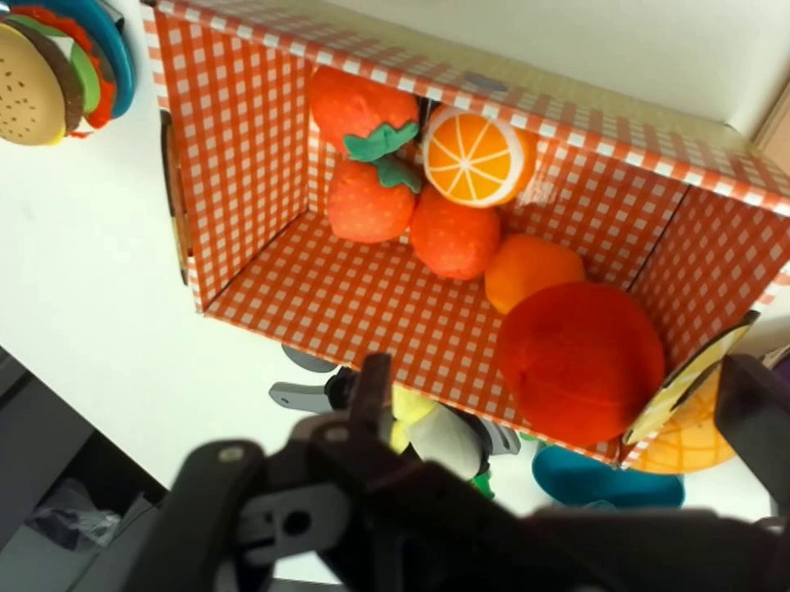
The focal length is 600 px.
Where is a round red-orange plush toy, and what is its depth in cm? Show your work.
Position in the image: (581, 361)
Edge pixels: (549, 286), (616, 438)
Size in the image = √((616 - 549)² + (438 - 286)²) = 166 px
True size ≈ 7.7 cm
Distance = focal length × true size / size in the image = 600 × 7.7 / 166 = 27.8 cm
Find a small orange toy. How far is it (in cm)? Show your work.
Position in the image: (536, 267)
Edge pixels: (485, 285), (567, 249)
Size in the image = √((567 - 485)² + (285 - 249)²) = 90 px
True size ≈ 5.2 cm
Distance = focal length × true size / size in the image = 600 × 5.2 / 90 = 34.7 cm
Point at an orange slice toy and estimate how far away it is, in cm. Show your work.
Position in the image: (474, 156)
Edge pixels: (422, 142), (527, 180)
Size in the image = √((527 - 422)² + (180 - 142)²) = 112 px
True size ≈ 5.6 cm
Distance = focal length × true size / size in the image = 600 × 5.6 / 112 = 30.0 cm
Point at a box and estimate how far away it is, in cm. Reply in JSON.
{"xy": [235, 156], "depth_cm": 31.4}
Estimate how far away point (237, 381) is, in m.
0.605
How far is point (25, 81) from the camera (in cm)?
33.3
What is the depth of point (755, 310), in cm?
23.3
